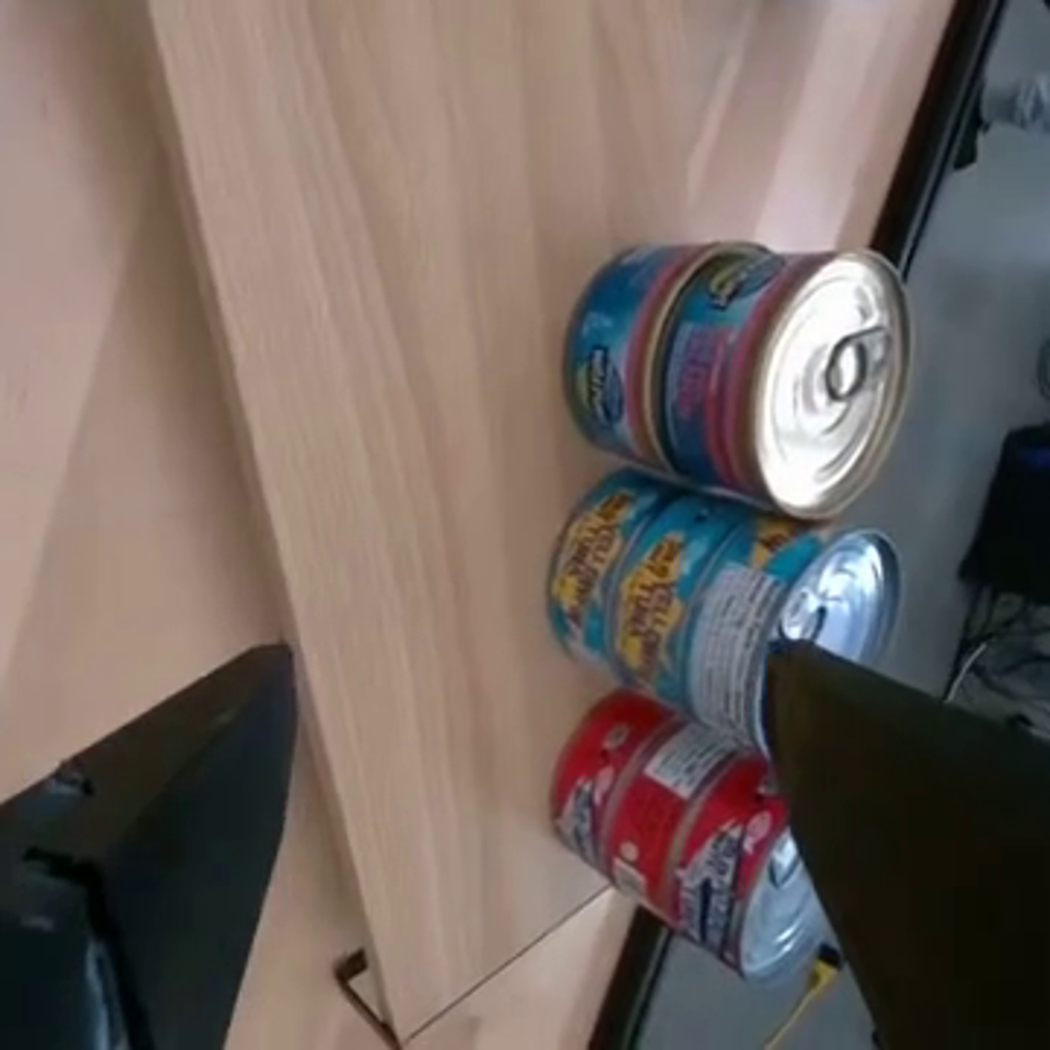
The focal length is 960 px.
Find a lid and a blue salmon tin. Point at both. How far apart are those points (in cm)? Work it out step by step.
Lid: pixel (832, 383), depth ~ 30.5 cm
Blue salmon tin: pixel (619, 322), depth ~ 32.3 cm
Gap in the image plane ~ 6.9 cm
Depth gap = 32.3 - 30.5 = 1.8 cm
Total distance = sqrt(gap in the image plane**2 + depth gap**2) = sqrt(6.9**2 + 1.8**2) = 7.1 cm
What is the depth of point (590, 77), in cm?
32.2
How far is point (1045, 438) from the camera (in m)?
2.632
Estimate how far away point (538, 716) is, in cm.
38.8
